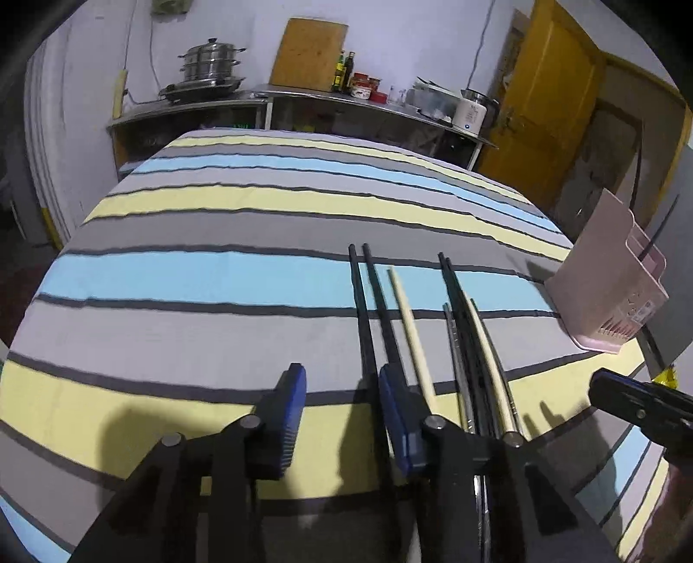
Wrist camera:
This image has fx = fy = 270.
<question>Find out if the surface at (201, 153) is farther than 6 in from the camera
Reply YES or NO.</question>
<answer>YES</answer>
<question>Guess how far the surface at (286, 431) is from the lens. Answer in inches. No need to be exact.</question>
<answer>3</answer>
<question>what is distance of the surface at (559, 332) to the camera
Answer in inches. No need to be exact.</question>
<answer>8</answer>
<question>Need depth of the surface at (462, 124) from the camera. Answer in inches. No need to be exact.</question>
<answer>38</answer>
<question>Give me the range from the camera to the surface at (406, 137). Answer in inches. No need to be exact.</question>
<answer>50</answer>
